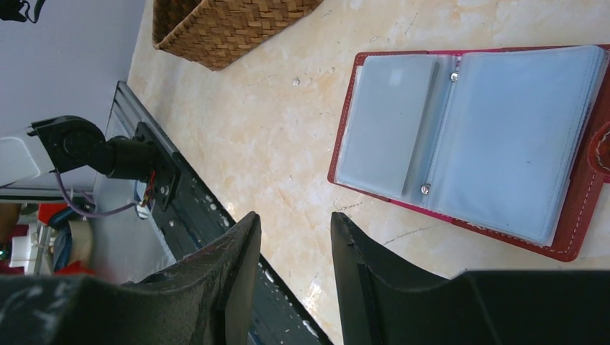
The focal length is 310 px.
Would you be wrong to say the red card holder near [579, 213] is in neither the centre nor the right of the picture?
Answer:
Yes.
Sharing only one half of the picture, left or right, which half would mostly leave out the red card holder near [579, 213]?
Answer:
Left.
